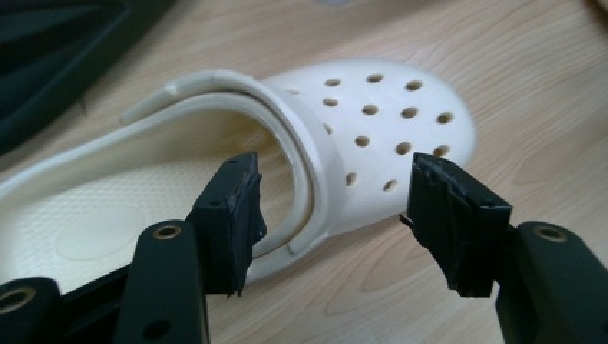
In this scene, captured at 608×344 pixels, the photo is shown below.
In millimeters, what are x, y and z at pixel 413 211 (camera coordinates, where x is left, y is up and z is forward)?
(-36, -13, 103)

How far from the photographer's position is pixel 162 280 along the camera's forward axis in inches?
2.23

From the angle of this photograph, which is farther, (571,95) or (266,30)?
(571,95)

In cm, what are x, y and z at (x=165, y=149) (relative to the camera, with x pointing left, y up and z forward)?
(8.7, 1.4, 19.5)

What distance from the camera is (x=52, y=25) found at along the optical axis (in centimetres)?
18.6

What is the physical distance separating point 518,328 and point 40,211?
0.746ft

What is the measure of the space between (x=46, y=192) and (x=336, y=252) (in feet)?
0.582

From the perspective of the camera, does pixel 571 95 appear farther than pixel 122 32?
Yes

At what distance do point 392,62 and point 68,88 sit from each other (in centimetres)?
21.2

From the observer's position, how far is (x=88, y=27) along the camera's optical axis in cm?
18.7

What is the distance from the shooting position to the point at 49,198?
18.0 centimetres

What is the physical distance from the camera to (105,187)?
0.187 m

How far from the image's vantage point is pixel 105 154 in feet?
0.615

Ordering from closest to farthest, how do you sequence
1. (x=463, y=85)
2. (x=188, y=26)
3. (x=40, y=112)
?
(x=40, y=112) → (x=188, y=26) → (x=463, y=85)

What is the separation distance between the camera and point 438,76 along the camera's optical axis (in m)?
0.251

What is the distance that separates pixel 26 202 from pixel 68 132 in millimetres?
46

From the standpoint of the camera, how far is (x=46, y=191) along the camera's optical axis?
0.181m
